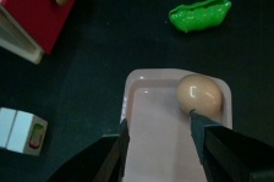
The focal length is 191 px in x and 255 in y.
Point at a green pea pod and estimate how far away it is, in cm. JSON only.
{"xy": [201, 14], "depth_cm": 28.8}
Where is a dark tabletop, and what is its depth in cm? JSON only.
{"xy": [269, 48], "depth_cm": 29.7}
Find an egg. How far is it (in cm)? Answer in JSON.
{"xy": [198, 94], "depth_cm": 24.2}
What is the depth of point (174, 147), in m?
0.261
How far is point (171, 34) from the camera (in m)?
0.307
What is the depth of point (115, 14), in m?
0.320
